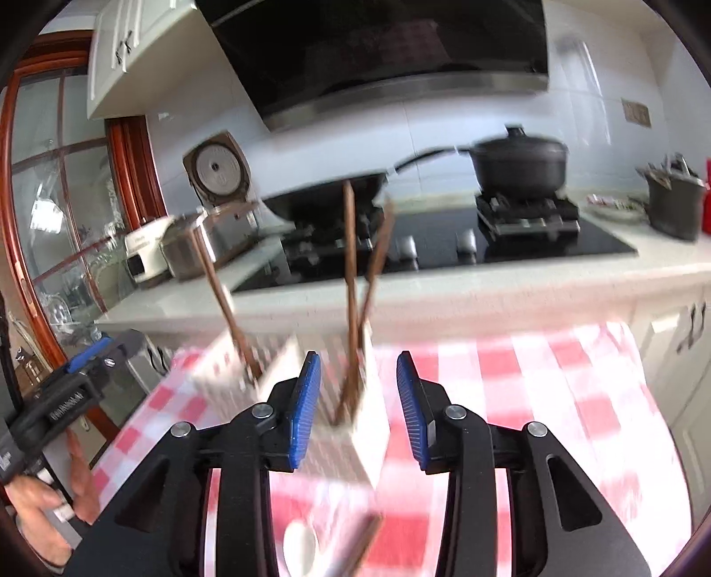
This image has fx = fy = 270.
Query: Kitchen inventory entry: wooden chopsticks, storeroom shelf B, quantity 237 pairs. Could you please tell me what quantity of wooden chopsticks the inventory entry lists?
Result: The entry lists 237 pairs of wooden chopsticks.
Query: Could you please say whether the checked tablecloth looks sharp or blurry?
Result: It looks blurry.
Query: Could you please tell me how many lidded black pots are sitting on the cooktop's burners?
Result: There is one lidded black pot on the cooktop's burners.
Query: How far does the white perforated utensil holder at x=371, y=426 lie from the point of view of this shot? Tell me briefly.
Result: The camera sees the white perforated utensil holder at x=371, y=426 at a depth of 0.213 m.
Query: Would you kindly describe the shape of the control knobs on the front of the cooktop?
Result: The control knobs are round, like short cylinders.
